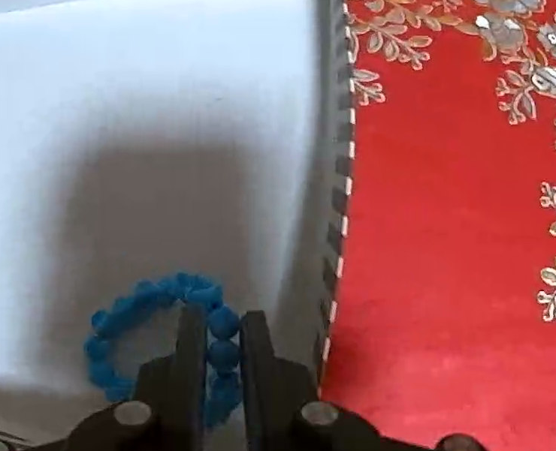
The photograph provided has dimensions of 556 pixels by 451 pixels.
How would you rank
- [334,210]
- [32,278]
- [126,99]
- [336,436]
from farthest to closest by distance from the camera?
1. [126,99]
2. [32,278]
3. [334,210]
4. [336,436]

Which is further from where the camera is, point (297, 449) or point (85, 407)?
point (85, 407)

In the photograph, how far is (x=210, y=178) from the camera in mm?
178

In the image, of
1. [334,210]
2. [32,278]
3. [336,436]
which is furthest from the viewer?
[32,278]

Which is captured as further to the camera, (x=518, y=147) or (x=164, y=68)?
(x=164, y=68)

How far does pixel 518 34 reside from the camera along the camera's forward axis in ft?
0.661

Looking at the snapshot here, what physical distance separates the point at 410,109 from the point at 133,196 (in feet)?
0.400

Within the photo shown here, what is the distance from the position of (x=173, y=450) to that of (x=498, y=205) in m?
0.153

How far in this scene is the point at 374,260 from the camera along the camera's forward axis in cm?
16.6

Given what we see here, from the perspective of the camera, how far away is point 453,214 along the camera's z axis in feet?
0.557

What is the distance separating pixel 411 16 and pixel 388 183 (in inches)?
3.77

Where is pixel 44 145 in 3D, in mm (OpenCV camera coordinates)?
(-107, -37, 190)

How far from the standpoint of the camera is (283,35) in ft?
0.663

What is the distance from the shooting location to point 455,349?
0.499ft

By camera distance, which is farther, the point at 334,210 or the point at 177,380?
the point at 334,210

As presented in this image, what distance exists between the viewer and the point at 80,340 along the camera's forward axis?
6.20 inches

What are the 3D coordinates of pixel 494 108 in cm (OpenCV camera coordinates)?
(9.9, -5.1, 18.6)

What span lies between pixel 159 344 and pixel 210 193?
0.060 meters

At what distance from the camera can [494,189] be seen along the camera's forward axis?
173 millimetres

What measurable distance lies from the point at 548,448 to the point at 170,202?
6.92 inches

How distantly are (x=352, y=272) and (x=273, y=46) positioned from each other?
0.354ft

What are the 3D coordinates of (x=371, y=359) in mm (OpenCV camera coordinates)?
(33, 46, 153)

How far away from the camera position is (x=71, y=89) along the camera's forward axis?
20.0cm
